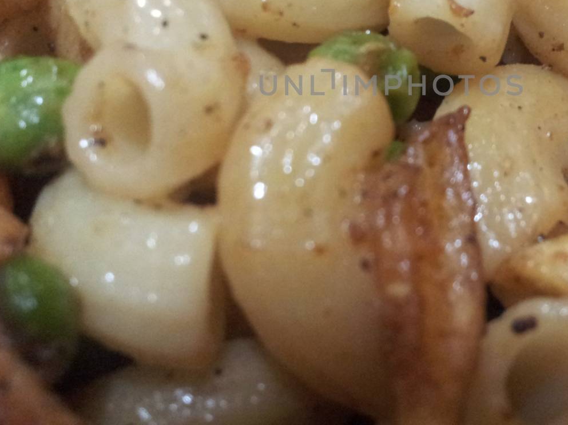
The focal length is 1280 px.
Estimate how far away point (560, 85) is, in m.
0.10
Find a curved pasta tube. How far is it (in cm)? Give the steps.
Location: (309, 229)
Opposite edges: (295, 68), (325, 394)
Size in pixels = sqrt((325 - 295)^2 + (394 - 68)^2) = 327 px
True size: about 2.1 cm
Distance from the camera = focal length * true size / size in pixels = 1280 * 2.1 / 327 = 8.2 cm
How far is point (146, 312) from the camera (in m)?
0.08
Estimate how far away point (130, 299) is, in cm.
8.2
